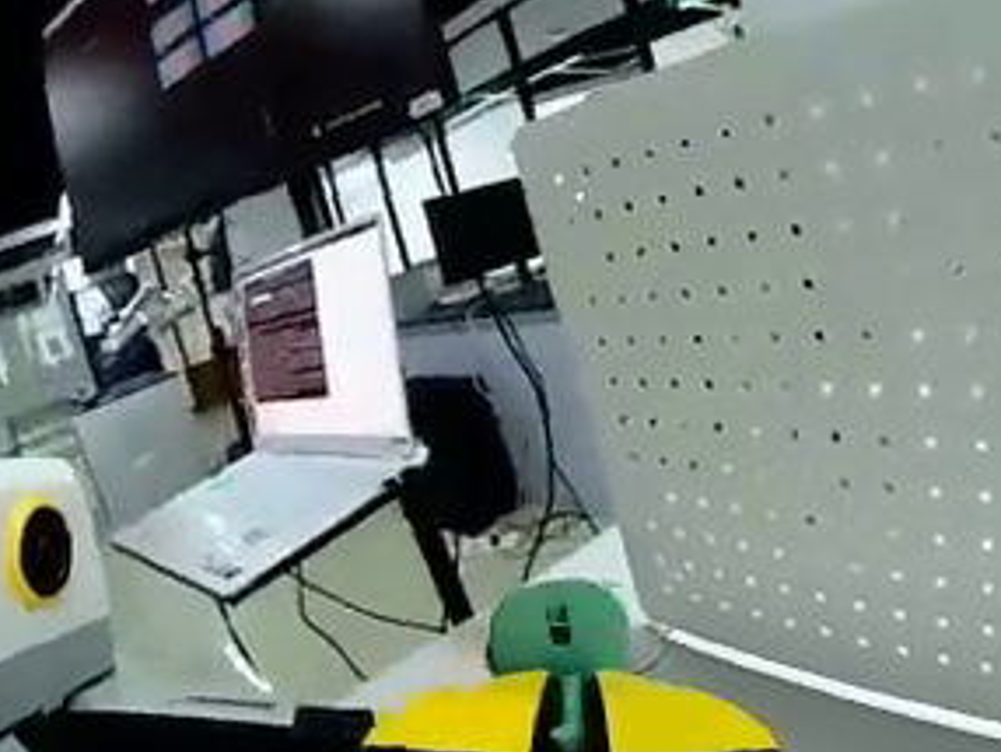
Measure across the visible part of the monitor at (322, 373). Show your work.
Actual size: about 23.4 cm
Edges: (305, 243), (332, 448)
Size in the image = sqrt((332 - 305)^2 + (448 - 243)^2) = 207 px
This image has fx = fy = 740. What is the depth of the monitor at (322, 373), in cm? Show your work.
Distance = focal length * actual size / size in the image = 740 * 23.4 / 207 = 83.7 cm
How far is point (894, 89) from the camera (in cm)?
26.8
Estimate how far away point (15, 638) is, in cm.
12.3
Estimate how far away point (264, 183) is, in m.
0.670
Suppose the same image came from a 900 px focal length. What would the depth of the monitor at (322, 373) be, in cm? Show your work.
Distance = focal length * actual size / size in the image = 900 * 23.4 / 207 = 101.7 cm
